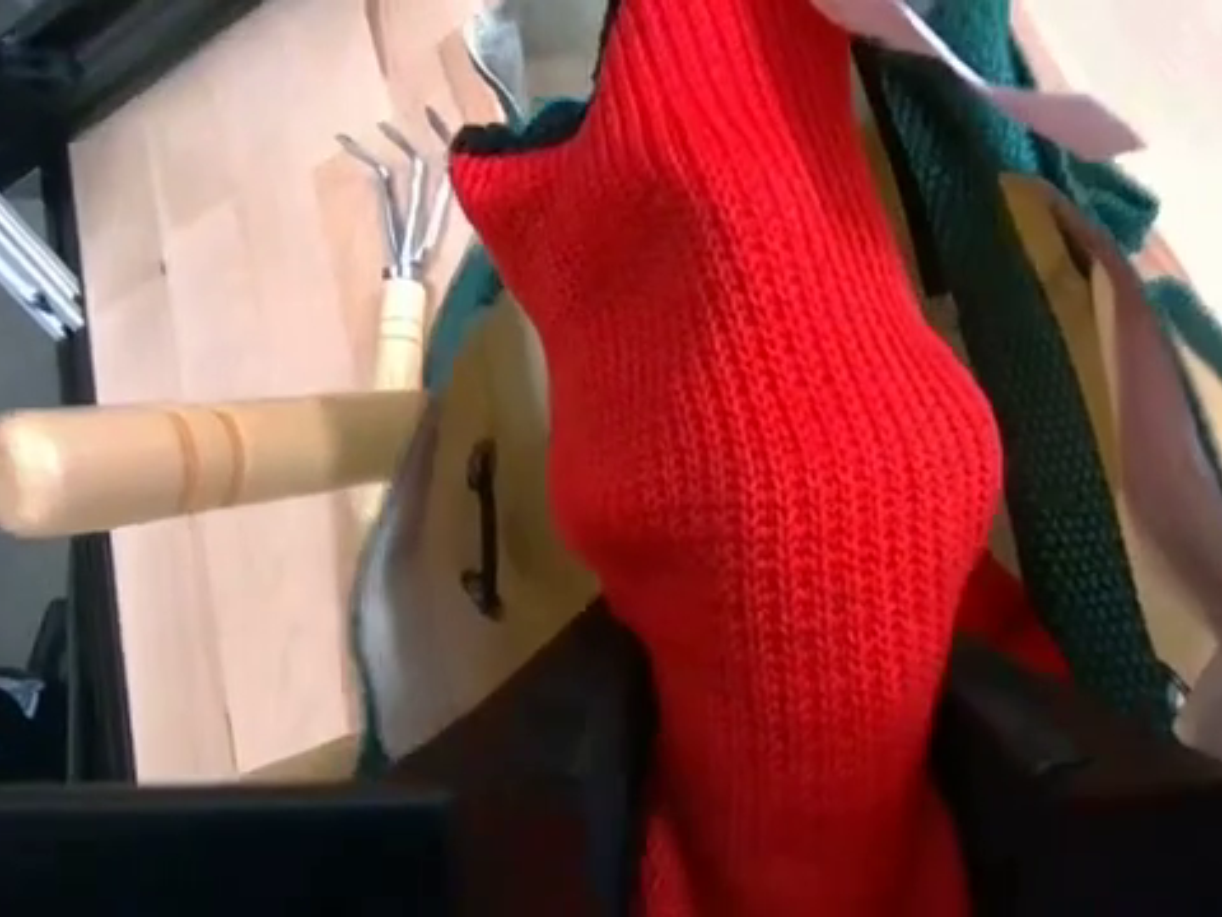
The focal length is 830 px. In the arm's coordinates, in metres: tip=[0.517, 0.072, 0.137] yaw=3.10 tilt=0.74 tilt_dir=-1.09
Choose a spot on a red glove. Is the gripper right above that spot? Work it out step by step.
Red glove: pixel (744, 383)
Going straight down, the gripper lands at: (764, 600)
Gap right in the picture: about 0.012 m (as if seen from straight overhead; perspective puts the point's pixel left of the landing spot)
Gap up in the picture: about 0.015 m
Picture right, in the arm's axes = (cos(yaw), sin(yaw)) = (cos(3.10), sin(3.10)) = (-0.999, 0.042)
Picture up, in the arm's axes = (-sin(yaw), cos(yaw)) = (-0.042, -0.999)
Move = gap right * picture right + gap up * picture up = 0.012 * (-0.999, 0.042) + 0.015 * (-0.042, -0.999) = (-0.013, -0.014) m
New position = tip + move = (0.517, 0.072) + (-0.013, -0.014) = (0.504, 0.058) m
Distance to move = sqrt((-0.013)^2 + (-0.014)^2) = 0.019 m
Lined up (within 0.02 m)? 0.019 < 0.02, so yes
